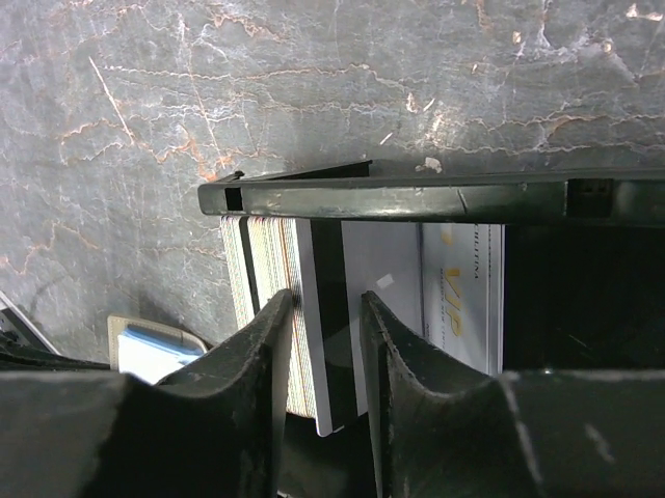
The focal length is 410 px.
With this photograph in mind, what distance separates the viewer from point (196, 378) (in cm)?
7.4

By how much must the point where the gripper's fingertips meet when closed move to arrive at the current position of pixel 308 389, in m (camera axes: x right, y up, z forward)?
(-0.006, -0.034, 0.002)

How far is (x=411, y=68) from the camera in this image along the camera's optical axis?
15.9 cm

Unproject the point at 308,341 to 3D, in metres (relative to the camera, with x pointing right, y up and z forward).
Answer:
(-0.008, -0.033, 0.145)

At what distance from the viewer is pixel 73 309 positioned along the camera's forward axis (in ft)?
1.338

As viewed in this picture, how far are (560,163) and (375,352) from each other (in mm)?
98

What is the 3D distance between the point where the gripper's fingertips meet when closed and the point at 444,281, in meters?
0.047

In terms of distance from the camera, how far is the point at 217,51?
212 mm

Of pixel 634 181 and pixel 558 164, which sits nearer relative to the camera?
pixel 634 181

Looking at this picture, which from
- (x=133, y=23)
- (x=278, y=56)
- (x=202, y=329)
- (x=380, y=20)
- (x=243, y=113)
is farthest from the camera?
(x=202, y=329)

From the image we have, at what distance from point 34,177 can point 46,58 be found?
0.393 ft

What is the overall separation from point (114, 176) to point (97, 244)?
0.076m

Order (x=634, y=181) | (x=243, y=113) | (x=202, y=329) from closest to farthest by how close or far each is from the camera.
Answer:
(x=634, y=181) → (x=243, y=113) → (x=202, y=329)

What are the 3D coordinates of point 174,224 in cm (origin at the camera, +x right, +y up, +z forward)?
(-10.6, 1.7, 27.4)

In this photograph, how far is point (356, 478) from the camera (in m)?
0.153

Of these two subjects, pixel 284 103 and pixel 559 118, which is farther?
pixel 284 103

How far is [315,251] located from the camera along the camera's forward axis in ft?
0.454

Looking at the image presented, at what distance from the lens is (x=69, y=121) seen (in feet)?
1.035

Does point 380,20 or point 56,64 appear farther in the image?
point 56,64

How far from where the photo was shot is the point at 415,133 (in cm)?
16.5

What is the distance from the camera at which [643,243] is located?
0.129m

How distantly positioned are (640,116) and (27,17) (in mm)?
399

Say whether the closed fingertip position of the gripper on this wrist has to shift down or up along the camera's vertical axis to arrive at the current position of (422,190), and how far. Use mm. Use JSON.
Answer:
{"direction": "up", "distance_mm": 31}

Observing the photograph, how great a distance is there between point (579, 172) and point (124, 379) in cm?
7.8

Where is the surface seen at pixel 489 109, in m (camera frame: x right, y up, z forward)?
(0.058, 0.052, 0.148)

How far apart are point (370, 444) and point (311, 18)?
0.184 m

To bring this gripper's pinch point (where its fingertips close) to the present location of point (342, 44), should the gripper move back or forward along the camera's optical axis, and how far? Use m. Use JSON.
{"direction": "forward", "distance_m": 0.023}
